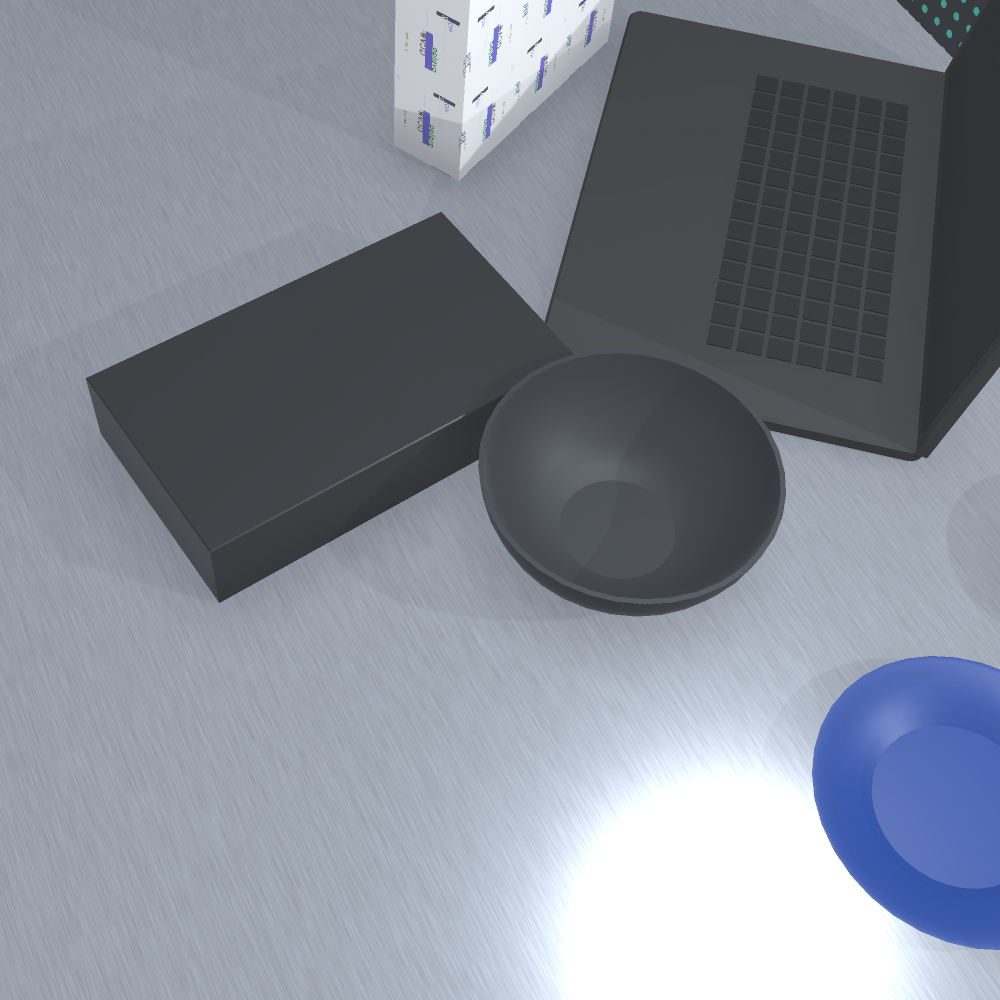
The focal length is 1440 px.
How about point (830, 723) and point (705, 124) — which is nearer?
point (830, 723)

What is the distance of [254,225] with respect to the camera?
94.7 cm

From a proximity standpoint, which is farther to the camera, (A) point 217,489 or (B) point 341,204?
(B) point 341,204

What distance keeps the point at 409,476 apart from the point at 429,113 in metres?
0.277

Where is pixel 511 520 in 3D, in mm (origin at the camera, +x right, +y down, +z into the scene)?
(6, 11, 805)

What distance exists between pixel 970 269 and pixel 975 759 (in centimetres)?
29.6

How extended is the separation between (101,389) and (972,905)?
0.532 m

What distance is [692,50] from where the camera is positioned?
3.471 ft

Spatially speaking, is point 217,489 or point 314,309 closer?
point 217,489

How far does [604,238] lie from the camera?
946 mm

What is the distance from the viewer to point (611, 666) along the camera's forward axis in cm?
78.5

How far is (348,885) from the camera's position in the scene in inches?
27.85

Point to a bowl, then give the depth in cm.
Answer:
[630, 481], 84.9 cm

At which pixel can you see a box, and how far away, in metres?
(320, 400), 0.804 metres

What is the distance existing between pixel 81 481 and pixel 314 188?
0.271 meters

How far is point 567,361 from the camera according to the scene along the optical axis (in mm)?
819

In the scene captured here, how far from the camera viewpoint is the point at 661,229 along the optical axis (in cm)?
95.4

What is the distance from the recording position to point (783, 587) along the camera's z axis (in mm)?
820

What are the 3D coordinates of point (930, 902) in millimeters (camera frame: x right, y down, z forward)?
(213, 199, 711)
